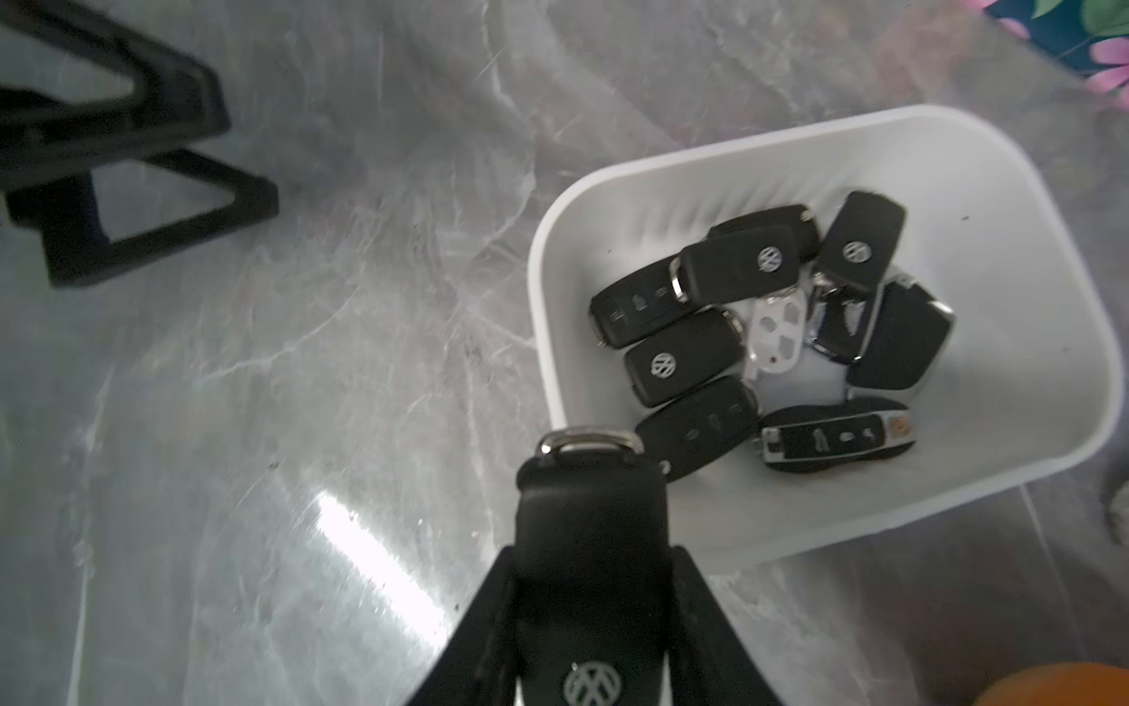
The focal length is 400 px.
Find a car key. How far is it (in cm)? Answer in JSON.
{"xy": [676, 359], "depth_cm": 21.1}
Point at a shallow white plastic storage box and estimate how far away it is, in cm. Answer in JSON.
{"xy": [1017, 405], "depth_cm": 20.8}
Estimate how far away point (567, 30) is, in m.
0.273
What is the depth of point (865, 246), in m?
0.210
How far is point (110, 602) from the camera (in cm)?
19.6
